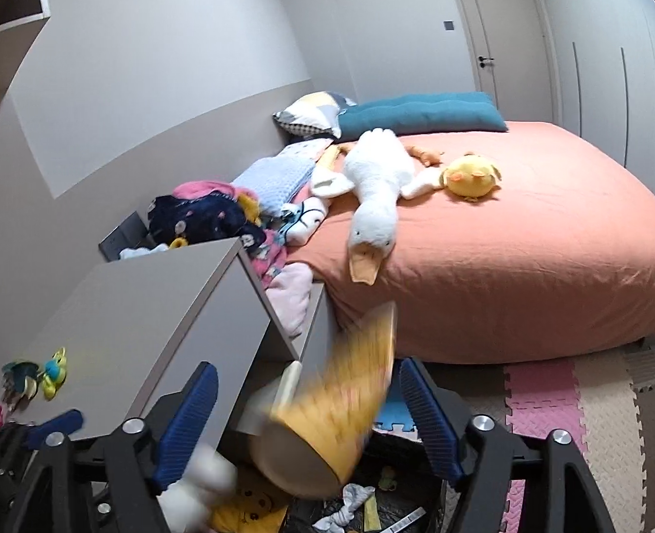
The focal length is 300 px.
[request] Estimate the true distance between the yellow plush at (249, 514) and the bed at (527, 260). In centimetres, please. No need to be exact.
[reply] 102 cm
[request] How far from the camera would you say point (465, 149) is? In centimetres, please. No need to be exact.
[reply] 129 cm
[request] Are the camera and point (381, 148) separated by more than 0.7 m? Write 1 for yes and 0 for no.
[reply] 1
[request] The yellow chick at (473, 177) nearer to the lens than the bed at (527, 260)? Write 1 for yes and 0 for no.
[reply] 0
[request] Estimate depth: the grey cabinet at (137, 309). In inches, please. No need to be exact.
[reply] 15 in
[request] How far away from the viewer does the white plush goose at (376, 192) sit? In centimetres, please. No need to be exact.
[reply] 90 cm
